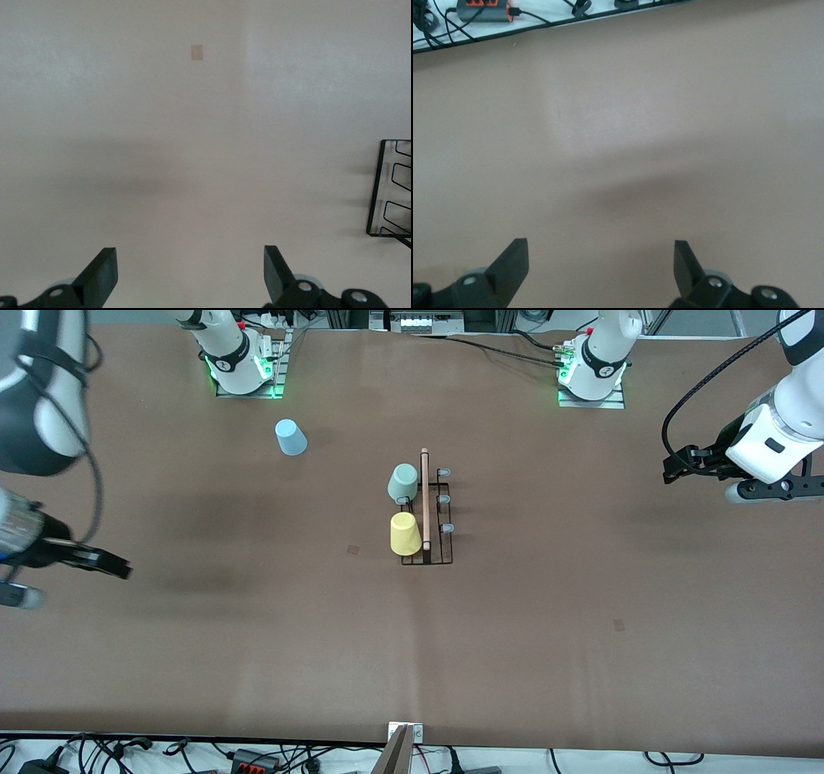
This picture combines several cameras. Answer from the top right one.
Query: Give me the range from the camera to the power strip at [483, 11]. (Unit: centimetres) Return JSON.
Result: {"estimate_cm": 45.8}
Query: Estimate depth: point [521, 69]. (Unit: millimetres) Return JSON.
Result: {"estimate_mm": 491}
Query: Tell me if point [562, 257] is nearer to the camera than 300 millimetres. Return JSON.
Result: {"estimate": false}
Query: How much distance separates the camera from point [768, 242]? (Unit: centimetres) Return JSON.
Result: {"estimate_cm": 51.3}
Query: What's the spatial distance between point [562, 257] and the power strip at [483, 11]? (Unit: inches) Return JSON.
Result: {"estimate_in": 19.9}
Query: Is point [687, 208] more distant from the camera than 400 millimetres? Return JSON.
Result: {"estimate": true}
